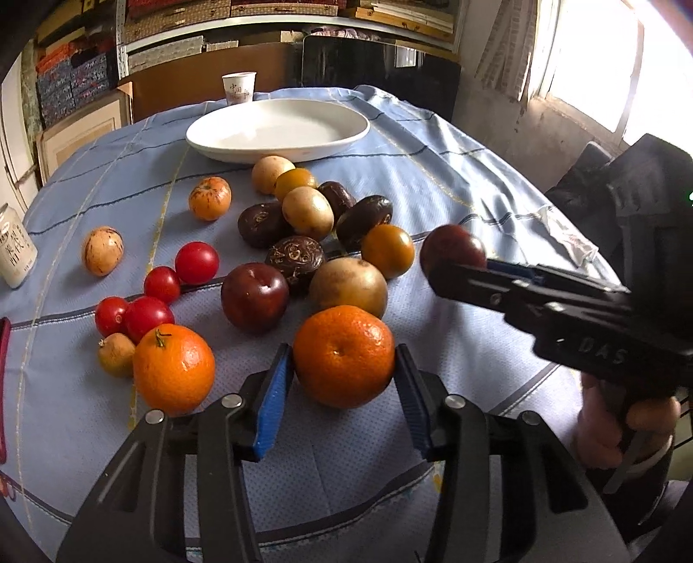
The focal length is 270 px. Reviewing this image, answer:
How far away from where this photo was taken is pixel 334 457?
108 mm

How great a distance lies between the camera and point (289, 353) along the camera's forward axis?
0.11 metres

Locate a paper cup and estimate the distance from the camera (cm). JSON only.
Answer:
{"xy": [239, 88], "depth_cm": 40.3}

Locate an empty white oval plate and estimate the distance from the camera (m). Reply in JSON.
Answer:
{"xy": [277, 128], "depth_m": 0.362}

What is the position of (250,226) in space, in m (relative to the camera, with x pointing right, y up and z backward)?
(-0.070, 0.045, -0.191)

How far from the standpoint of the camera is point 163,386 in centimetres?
9.5

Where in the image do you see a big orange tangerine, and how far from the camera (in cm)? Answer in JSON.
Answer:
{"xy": [344, 355], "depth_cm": 10.5}

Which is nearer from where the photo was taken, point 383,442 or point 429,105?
point 383,442

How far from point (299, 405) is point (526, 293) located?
119mm

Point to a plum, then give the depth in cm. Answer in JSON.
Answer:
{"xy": [254, 296], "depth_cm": 13.7}

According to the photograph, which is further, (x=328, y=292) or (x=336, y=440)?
(x=328, y=292)

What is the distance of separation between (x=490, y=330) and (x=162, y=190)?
35.2 centimetres

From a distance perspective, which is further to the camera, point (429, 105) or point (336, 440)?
point (429, 105)

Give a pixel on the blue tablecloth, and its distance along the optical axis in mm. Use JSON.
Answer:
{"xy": [455, 182], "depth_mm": 303}

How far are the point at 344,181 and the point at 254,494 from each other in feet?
0.94

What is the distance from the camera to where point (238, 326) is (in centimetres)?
14.3

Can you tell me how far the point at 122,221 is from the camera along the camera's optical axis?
0.679 feet

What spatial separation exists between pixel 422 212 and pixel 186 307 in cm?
23.1

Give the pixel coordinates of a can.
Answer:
(14, 249)

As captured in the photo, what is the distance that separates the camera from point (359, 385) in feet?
0.34

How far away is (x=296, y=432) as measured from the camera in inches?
4.54

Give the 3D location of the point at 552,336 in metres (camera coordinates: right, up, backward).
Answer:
(0.072, -0.018, -0.069)

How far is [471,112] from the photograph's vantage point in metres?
1.29
